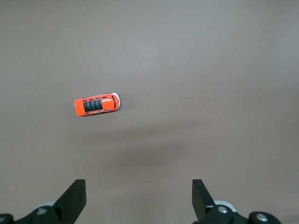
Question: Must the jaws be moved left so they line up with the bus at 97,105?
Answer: yes

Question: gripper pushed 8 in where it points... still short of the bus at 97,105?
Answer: yes

